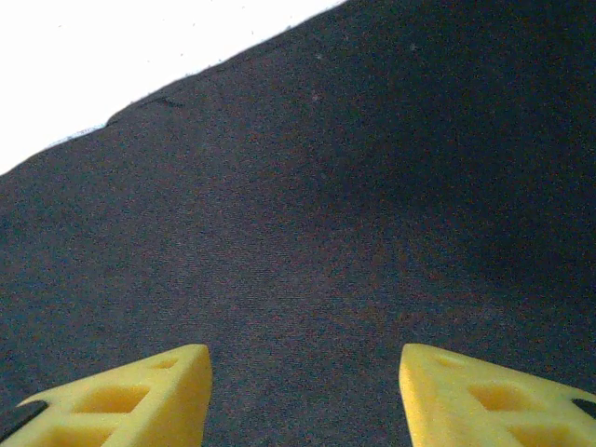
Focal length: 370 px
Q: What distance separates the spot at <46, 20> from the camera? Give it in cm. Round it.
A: About 23 cm
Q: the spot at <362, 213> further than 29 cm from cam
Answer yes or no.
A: No
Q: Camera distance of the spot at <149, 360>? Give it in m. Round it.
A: About 0.08 m
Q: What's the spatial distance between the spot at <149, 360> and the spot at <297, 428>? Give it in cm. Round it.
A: About 9 cm
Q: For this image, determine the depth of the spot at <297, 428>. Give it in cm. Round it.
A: About 15 cm
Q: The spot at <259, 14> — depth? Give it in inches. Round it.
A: About 6 in
